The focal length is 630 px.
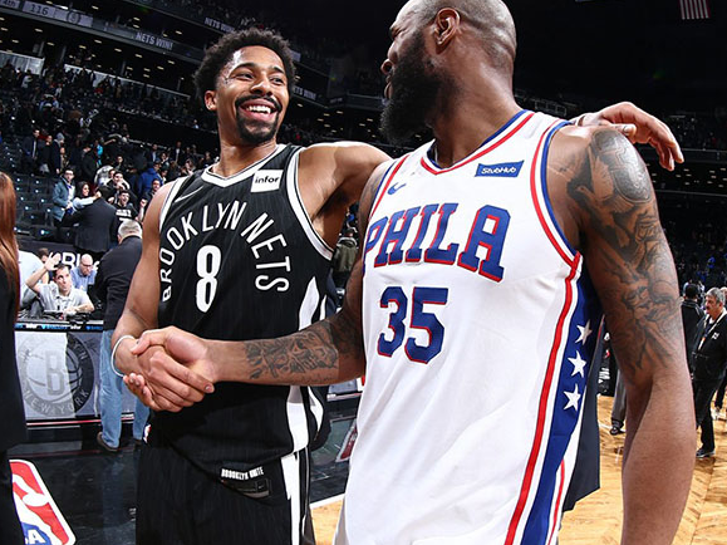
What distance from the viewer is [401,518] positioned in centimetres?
115

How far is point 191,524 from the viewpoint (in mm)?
1743

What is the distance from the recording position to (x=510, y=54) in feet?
4.67

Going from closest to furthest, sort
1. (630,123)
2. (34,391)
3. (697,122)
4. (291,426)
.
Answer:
1. (630,123)
2. (291,426)
3. (34,391)
4. (697,122)

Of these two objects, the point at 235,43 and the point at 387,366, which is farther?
the point at 235,43

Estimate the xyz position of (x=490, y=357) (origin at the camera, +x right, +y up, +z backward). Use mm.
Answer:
(224, -149, -1101)

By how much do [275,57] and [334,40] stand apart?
35466mm

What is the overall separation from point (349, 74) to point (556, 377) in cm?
3577

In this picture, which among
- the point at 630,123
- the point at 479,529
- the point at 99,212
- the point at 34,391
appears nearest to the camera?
the point at 479,529

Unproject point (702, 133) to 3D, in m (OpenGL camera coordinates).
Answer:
(17.62, 7.21, -32.14)

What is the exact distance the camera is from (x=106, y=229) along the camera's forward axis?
777 cm

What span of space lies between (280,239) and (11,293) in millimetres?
1543

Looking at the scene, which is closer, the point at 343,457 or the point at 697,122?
the point at 343,457

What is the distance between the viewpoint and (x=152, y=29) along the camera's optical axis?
30901mm

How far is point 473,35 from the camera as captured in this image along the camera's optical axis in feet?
4.51

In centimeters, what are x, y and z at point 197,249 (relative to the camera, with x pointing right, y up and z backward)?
(-50, 7, -194)

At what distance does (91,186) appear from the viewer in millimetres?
10060

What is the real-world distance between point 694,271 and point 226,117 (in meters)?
26.2

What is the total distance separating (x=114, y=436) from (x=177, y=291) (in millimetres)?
3618

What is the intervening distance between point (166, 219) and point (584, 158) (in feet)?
4.66

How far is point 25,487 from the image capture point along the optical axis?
13.6 ft

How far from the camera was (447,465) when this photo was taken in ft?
3.64

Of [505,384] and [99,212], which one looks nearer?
[505,384]
